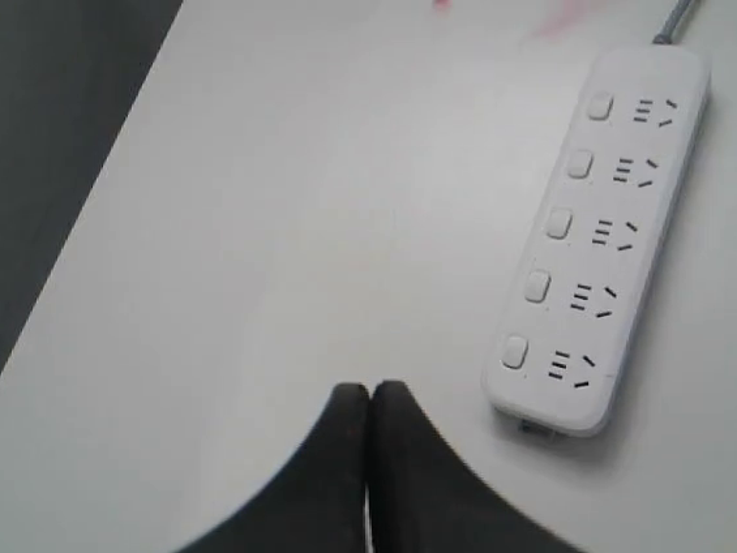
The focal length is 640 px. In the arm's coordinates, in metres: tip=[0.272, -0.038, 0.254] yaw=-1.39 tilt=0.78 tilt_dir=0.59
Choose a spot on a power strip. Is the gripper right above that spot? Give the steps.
Power strip: pixel (558, 355)
Where the gripper would land: (551, 496)
Error right in the image ≈ 0.015 m
Error up in the image ≈ 0.075 m
Image right, in the arm's axes = (cos(yaw), sin(yaw)) = (cos(-1.39), sin(-1.39)) = (0.180, -0.984)
Image up, in the arm's axes = (-sin(yaw), cos(yaw)) = (0.984, 0.180)
Move = error right × image right + error up × image up = 0.015 × (0.180, -0.984) + 0.075 × (0.984, 0.180) = (0.076, -0.001) m
Goal = tip + move = (0.272, -0.038) + (0.076, -0.001) = (0.348, -0.039) m
Distance to move = √(0.076² + (-0.001)²) = 0.076 m
Lined up (within 0.02 m)? 0.076 ≥ 0.02, so no
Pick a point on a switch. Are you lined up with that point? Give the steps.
Switch: pixel (539, 281)
Where the gripper would land: (551, 496)
Error right in the image ≈ 0.008 m
Error up in the image ≈ 0.121 m
Image right, in the arm's axes = (cos(yaw), sin(yaw)) = (cos(-1.39), sin(-1.39)) = (0.180, -0.984)
Image up, in the arm's axes = (-sin(yaw), cos(yaw)) = (0.984, 0.180)
Move = error right × image right + error up × image up = 0.008 × (0.180, -0.984) + 0.121 × (0.984, 0.180) = (0.121, 0.014) m
Goal = tip + move = (0.272, -0.038) + (0.121, 0.014) = (0.393, -0.024) m
Distance to move = √(0.121² + 0.014²) = 0.122 m
Lined up (within 0.02 m)? 0.122 ≥ 0.02, so no
